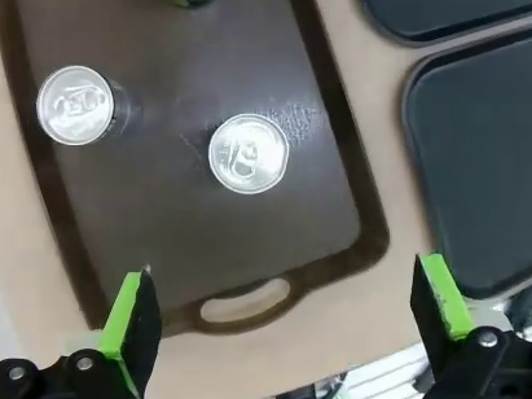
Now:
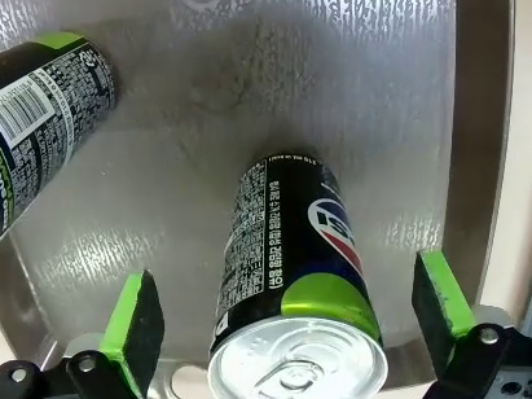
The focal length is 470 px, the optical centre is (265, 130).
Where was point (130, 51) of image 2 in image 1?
[143, 88]
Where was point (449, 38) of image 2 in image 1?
[301, 45]
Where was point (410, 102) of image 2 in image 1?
[291, 83]
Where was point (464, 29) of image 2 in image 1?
[307, 39]
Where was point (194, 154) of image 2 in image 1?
[186, 138]
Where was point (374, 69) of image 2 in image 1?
[267, 70]
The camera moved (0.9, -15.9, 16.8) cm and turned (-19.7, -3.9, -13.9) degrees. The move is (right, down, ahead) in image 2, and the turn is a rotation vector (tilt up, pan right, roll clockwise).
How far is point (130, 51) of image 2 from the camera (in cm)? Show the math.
Match in image 1: (143, 88)
Lens distortion: too large to triangulate
Estimated depth ≈ 20.9 cm
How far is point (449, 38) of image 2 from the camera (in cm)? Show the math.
Match in image 1: (301, 45)
Lens distortion: too large to triangulate
Estimated depth ≈ 20.6 cm
